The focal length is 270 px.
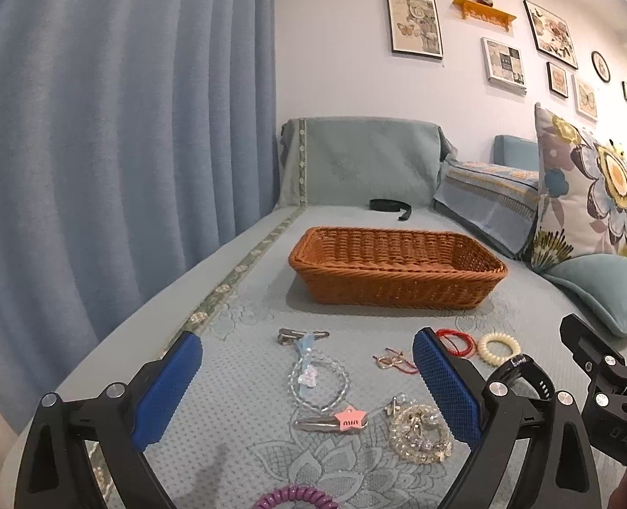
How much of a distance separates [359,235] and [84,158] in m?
0.496

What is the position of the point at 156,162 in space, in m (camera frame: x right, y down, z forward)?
(-0.325, -0.193, 0.475)

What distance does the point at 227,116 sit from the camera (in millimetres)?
765

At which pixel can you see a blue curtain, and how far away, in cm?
[108,142], 33.8 cm

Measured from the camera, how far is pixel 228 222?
2.810 feet

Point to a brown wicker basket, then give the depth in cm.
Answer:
(397, 270), 30.0 cm

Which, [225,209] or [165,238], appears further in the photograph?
[225,209]

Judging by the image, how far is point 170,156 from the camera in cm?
50.4

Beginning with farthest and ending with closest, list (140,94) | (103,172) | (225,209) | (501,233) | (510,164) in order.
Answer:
(510,164)
(225,209)
(501,233)
(140,94)
(103,172)

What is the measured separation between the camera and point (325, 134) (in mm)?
1237

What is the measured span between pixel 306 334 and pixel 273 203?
1.091 meters

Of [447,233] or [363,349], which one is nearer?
[363,349]

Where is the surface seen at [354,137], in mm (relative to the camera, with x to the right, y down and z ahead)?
(197, -561, 1218)

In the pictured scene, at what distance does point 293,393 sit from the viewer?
21.3 cm

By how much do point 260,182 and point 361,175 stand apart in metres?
0.467

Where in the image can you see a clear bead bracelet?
[319, 379]

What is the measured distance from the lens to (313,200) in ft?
4.144

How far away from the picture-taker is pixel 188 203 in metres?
0.664

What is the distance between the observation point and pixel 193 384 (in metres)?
0.217

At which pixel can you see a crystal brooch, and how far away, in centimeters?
[417,432], 16.3 centimeters

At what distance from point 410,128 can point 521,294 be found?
1.079 metres

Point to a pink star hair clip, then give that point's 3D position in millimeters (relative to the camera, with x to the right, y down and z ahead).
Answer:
(335, 422), at (18, 130, 182)
